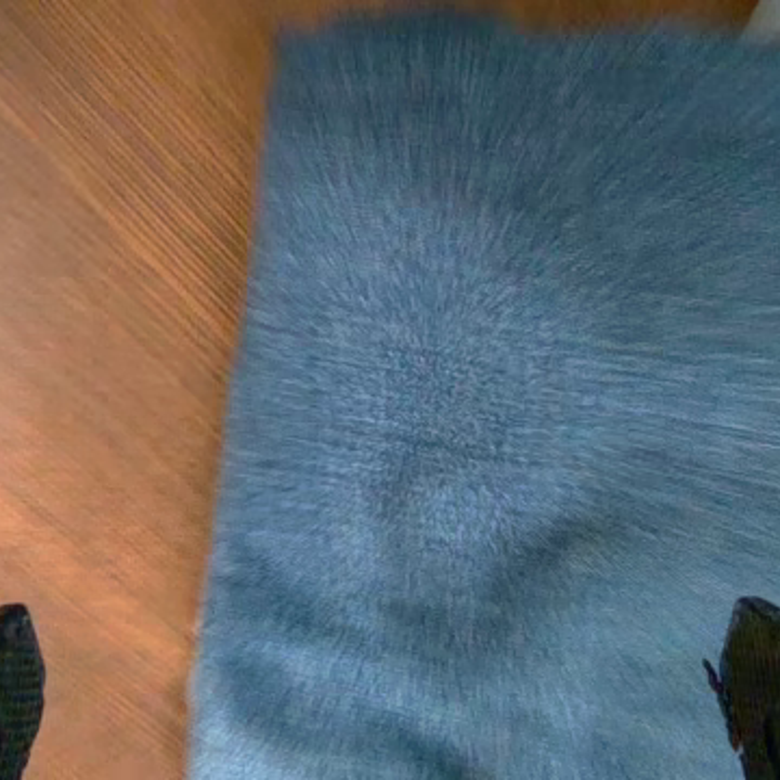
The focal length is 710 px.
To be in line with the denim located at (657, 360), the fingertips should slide fifty-three millimetres to the right.
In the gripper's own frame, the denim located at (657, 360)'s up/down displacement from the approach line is eighteen millimetres up.
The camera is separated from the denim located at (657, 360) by one hundred thirty-five millimetres.
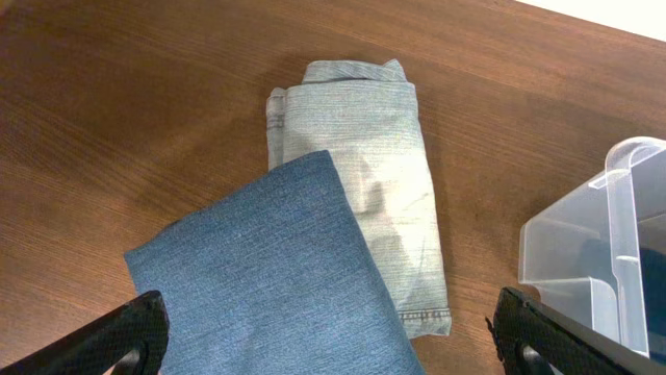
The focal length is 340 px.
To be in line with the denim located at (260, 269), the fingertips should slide forty-nine millimetres to the left.
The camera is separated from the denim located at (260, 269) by two hundred thirty millimetres.
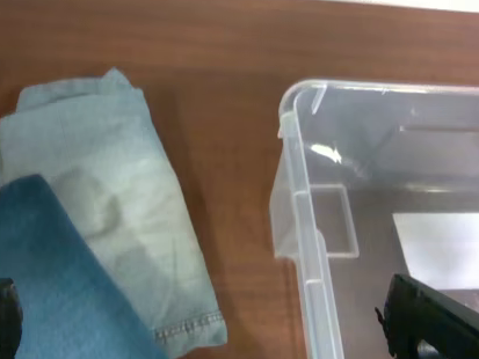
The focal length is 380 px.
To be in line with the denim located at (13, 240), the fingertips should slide one hundred twenty millimetres to the left.
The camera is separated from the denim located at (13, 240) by two hundred thirty-four millimetres.
